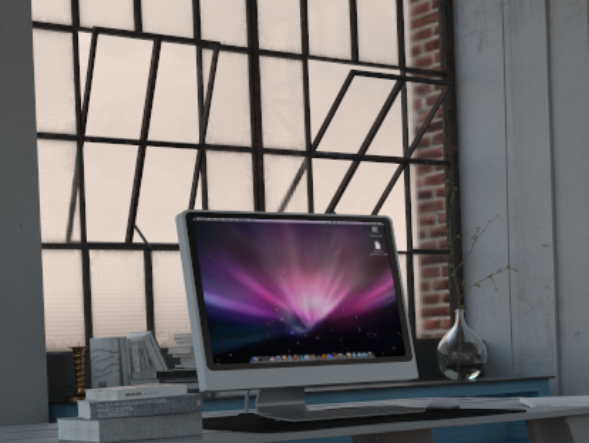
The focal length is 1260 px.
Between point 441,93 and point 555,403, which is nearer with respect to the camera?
point 555,403

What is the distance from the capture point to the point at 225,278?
10.8 feet

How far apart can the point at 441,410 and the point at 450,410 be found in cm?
3

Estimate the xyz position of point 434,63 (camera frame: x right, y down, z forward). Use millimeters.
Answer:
(697, -785, 6605)

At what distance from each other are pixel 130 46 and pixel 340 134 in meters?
1.21

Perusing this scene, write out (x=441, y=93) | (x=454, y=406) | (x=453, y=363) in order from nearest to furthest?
(x=454, y=406) < (x=453, y=363) < (x=441, y=93)

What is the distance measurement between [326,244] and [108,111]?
2060mm

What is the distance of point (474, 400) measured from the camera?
4.07 metres

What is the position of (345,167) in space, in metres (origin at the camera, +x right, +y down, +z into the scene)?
(0.24, -0.26, 6.22)

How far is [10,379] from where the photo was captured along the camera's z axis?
181 inches

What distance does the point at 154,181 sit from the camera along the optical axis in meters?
5.54

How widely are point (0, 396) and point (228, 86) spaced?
191 centimetres

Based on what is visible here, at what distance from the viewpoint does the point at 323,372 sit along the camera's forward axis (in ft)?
11.1

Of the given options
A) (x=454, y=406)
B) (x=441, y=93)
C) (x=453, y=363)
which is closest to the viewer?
(x=454, y=406)

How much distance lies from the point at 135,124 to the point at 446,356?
5.81 feet

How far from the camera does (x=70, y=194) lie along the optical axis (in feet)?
17.1

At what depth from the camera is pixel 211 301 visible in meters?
3.24

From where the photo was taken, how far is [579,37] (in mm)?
6044

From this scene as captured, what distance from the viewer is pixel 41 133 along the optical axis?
5144 mm

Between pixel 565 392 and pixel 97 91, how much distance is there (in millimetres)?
2581

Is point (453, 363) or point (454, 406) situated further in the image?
point (453, 363)

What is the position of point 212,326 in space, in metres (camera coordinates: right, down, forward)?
(-0.21, 0.27, 3.22)

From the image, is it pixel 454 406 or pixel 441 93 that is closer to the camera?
pixel 454 406
